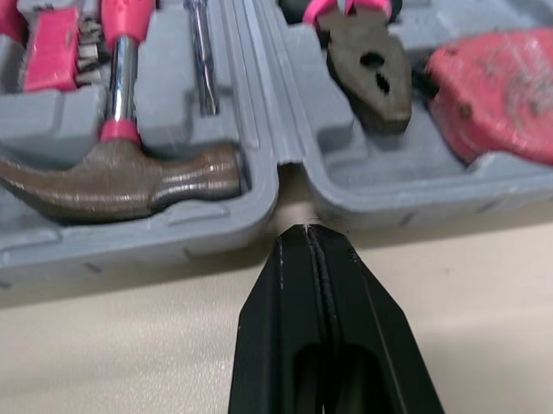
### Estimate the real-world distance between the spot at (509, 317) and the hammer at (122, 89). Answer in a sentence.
The actual distance between the spot at (509, 317) and the hammer at (122, 89) is close to 13.9 cm.

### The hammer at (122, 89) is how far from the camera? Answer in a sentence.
The camera sees the hammer at (122, 89) at a depth of 11.8 cm.

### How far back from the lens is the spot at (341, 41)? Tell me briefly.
The spot at (341, 41) sits 12.5 cm from the camera.

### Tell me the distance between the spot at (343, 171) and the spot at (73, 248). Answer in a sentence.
Between the spot at (343, 171) and the spot at (73, 248), the distance is 7.9 cm.

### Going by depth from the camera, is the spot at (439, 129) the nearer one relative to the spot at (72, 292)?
No

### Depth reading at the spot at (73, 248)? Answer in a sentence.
In camera coordinates, the spot at (73, 248) has a depth of 8.4 cm.

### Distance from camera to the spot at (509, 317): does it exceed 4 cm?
Yes

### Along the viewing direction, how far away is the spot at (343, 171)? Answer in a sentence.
From the viewpoint of this photo, the spot at (343, 171) is 11.0 cm away.

